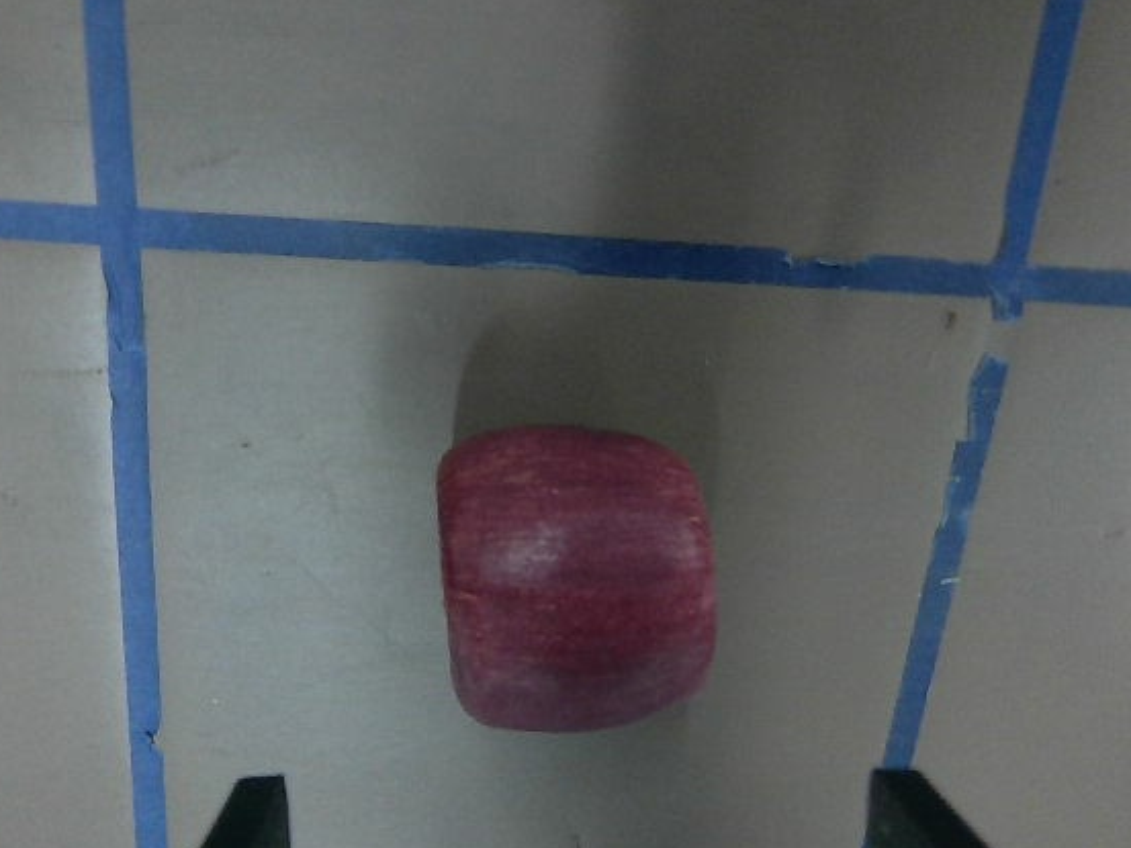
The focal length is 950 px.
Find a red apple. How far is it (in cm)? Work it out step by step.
Position in the image: (571, 530)
Edge pixels: (568, 428), (588, 728)
Span in pixels = √((588 - 568)² + (728 - 428)²) = 301 px
Physical span ≈ 7.2 cm
Depth = focal length × physical span / span in pixels = 950 × 7.2 / 301 = 22.7 cm
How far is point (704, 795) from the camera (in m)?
0.31
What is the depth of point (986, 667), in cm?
30.2
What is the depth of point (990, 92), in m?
0.24
